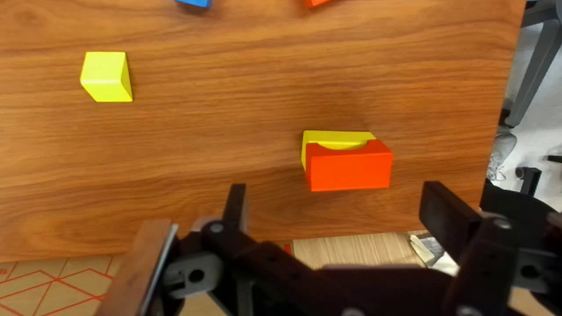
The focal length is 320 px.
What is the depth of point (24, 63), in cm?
25.2
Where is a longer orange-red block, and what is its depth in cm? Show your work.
Pixel: (354, 169)
Opposite edges: (306, 167), (391, 163)
Size in pixels = √((391 - 306)² + (167 - 163)²) = 85 px
True size ≈ 6.7 cm
Depth = focal length × true size / size in pixels = 320 × 6.7 / 85 = 25.2 cm
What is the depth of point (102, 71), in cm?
24.4
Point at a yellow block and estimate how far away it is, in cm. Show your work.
Pixel: (104, 77)
Opposite edges: (106, 52), (106, 101)
Size in pixels = 101 - 52 = 49 px
True size ≈ 3.9 cm
Depth = focal length × true size / size in pixels = 320 × 3.9 / 49 = 25.5 cm
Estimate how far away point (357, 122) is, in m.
0.295
